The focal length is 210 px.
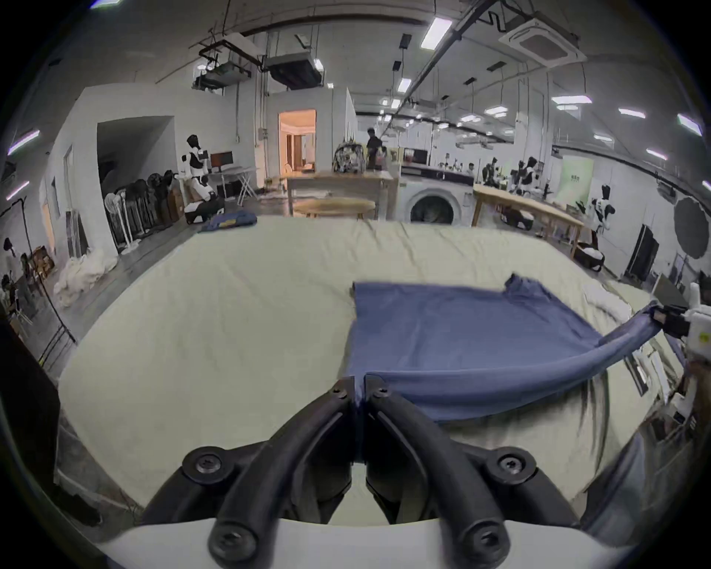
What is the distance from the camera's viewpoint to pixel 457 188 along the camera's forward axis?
1342mm

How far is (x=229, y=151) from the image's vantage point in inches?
158.27

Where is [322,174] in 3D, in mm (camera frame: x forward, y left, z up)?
(1478, 259, 854)

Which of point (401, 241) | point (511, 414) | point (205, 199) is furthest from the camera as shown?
point (205, 199)

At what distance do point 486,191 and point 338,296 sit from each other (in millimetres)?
1704

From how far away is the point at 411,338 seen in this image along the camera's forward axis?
377 millimetres

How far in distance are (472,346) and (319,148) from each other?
21.292ft

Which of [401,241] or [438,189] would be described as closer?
[401,241]

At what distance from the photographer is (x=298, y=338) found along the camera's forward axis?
368 millimetres

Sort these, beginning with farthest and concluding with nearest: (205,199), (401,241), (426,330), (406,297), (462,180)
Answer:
(205,199) > (462,180) > (401,241) > (406,297) > (426,330)

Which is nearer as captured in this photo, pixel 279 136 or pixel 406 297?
pixel 406 297

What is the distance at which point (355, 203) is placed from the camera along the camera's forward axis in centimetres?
181.6

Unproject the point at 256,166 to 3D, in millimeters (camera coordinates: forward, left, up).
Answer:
(4831, 2746, 3279)

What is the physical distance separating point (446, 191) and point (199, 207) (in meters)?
3.506

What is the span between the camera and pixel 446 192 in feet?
4.496

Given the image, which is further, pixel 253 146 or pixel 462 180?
pixel 253 146

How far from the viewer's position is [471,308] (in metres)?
0.449

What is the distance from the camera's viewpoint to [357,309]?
43.7cm

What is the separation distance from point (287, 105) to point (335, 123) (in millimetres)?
1581

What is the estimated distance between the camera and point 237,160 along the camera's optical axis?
4.613 meters

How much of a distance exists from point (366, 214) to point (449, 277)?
51.36 inches

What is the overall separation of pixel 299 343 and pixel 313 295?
0.137 meters

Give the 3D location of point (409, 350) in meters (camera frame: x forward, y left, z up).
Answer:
(0.353, -0.094, -0.116)
